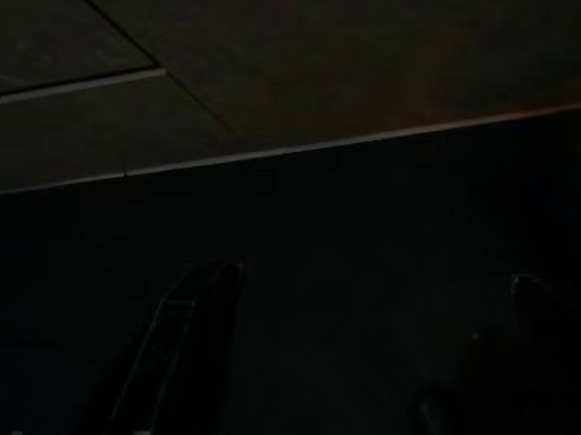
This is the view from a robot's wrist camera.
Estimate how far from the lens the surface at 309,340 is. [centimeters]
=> 70.7 cm.
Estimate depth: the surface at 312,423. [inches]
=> 27.2 in.
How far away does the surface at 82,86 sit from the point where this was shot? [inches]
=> 18.6 in.
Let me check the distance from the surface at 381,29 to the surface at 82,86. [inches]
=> 10.1 in.
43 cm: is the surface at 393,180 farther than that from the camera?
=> Yes.
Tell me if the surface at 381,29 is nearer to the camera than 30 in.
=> Yes.
